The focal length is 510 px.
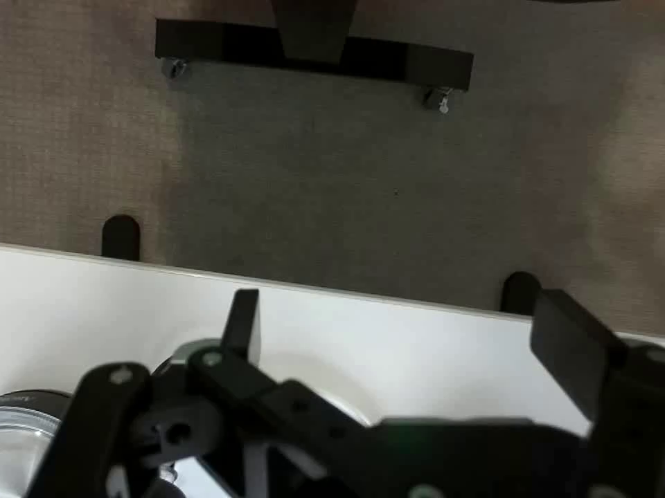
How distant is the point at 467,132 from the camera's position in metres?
1.190

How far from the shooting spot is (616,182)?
123.7 cm

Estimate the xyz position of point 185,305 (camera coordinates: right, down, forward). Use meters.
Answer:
(-0.120, 0.046, 0.406)

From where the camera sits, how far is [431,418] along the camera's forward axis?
1.361ft

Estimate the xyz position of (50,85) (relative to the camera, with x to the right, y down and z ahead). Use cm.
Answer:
(-62.8, -36.6, 110.0)

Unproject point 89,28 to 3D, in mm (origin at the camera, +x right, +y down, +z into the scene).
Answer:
(-534, -485, 1088)

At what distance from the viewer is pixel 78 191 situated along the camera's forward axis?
3.733 feet

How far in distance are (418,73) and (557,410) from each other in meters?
0.834

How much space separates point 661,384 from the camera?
0.111 metres

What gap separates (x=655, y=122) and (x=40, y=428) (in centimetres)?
135.5

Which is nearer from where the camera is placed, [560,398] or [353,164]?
[560,398]

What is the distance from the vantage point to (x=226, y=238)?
46.04 inches

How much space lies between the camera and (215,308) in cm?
40.8

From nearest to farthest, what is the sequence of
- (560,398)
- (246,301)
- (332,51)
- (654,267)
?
(246,301) → (560,398) → (332,51) → (654,267)

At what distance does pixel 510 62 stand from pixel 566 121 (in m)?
0.188

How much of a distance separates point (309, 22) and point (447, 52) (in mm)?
494

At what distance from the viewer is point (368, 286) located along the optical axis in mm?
1217

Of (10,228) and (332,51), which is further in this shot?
(10,228)

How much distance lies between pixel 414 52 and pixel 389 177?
0.271 m

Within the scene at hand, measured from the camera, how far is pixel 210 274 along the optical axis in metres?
0.407

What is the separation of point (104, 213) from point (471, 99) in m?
0.881

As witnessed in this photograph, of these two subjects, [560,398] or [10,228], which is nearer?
[560,398]

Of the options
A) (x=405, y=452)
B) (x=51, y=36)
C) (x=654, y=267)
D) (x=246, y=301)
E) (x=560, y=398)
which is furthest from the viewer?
(x=654, y=267)
